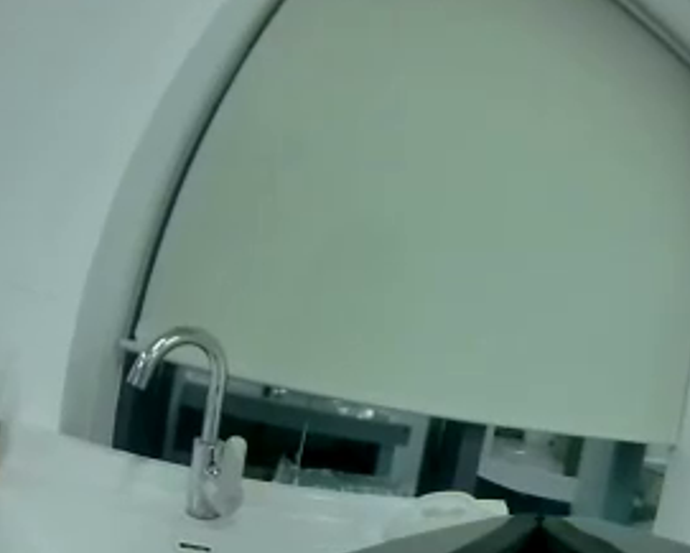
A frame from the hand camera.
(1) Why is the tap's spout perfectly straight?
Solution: It isn't; the spout is curved.
(2) the depth at the point at (538, 1) (centimeters)?
Solution: 99.0 cm
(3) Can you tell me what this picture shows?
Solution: A shiny curved faucet stands on a white surface in front of a window with a pale roller blind pulled most of the way down.
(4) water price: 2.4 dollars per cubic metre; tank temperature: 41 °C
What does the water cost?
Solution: 2.4 dollars per cubic metre
